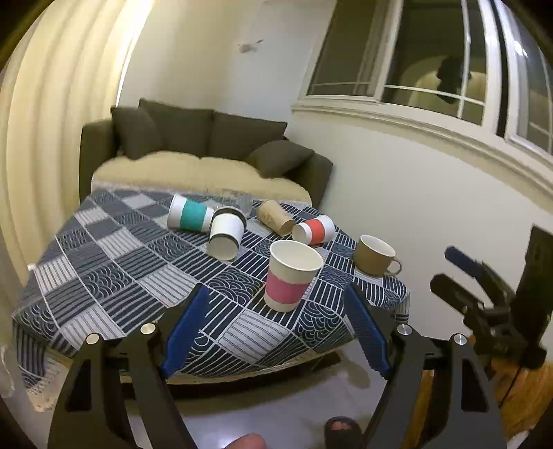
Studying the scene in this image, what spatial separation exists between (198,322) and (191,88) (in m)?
1.632

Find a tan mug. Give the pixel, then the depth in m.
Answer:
[374, 256], 0.453 m

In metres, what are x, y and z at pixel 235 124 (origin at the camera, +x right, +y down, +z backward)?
(-0.288, -0.735, -1.318)

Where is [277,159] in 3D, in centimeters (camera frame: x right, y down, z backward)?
(-0.4, -40.8, -116.3)

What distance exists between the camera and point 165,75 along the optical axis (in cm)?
105.7

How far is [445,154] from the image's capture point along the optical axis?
22.96 inches

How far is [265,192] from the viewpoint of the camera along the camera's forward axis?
1038 millimetres

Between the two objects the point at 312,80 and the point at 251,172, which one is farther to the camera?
the point at 312,80

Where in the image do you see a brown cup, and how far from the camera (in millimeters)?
(274, 217), 527 millimeters

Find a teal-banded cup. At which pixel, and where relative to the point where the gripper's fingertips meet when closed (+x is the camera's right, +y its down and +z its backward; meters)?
(189, 215), offset (-0.179, -0.067, -0.279)

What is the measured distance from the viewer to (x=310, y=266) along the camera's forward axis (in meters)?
0.294

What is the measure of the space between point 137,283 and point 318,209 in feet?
3.720

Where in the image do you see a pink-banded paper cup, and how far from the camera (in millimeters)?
(292, 275), 270 millimeters

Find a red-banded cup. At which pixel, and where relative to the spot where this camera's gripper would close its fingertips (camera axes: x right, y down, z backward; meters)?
(314, 230), offset (0.087, -0.038, -0.377)

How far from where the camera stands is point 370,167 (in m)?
0.933

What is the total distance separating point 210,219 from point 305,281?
0.249 metres

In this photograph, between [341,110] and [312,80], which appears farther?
[312,80]

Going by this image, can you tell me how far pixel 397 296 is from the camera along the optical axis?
42.9 cm

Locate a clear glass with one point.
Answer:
[237,199]

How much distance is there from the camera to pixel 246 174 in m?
1.112

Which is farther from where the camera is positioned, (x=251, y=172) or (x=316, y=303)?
(x=251, y=172)

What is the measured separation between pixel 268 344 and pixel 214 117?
4.753 ft

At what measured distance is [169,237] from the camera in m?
0.396
